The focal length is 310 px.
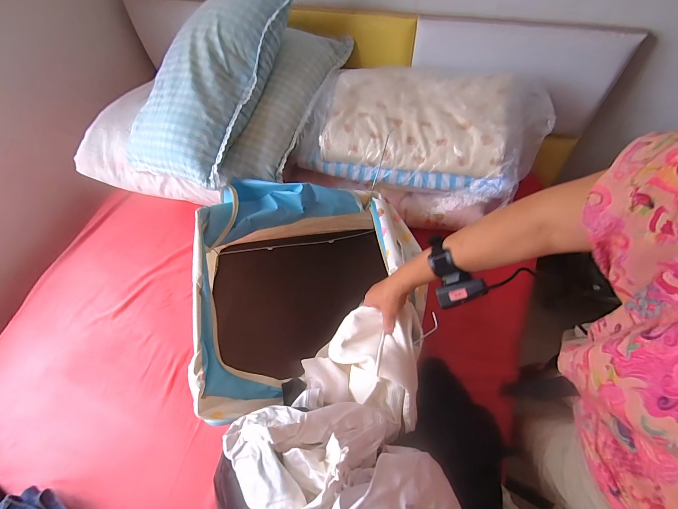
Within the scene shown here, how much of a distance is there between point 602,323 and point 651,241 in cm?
13.4

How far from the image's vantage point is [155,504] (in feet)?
2.17

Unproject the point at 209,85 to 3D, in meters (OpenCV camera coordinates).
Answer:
(-0.286, -0.374, 0.679)

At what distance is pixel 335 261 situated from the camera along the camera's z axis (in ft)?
3.06

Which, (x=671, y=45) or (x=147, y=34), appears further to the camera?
(x=147, y=34)

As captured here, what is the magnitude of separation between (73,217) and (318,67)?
3.262ft

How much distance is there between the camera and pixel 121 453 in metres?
0.71

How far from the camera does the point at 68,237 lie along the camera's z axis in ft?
3.54

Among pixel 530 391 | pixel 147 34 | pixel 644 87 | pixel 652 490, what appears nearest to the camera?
pixel 652 490

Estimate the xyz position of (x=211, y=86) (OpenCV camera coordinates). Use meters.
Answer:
(-0.283, -0.373, 0.680)

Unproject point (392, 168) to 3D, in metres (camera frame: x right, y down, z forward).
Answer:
(0.132, -0.215, 0.760)

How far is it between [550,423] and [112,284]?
1.18 meters

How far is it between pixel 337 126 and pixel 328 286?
459mm

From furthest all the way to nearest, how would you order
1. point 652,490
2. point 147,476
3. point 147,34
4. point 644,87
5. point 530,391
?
point 147,34
point 644,87
point 147,476
point 530,391
point 652,490

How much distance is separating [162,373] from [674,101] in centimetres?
149.5

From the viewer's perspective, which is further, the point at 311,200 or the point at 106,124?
the point at 106,124

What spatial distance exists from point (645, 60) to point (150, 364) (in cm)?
145.1

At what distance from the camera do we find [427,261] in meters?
0.47

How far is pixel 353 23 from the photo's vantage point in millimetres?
833

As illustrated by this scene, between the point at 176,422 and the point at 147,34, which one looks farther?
the point at 147,34

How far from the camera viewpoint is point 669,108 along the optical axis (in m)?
0.82

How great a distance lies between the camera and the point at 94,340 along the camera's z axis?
83.8cm

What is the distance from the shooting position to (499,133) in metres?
0.67
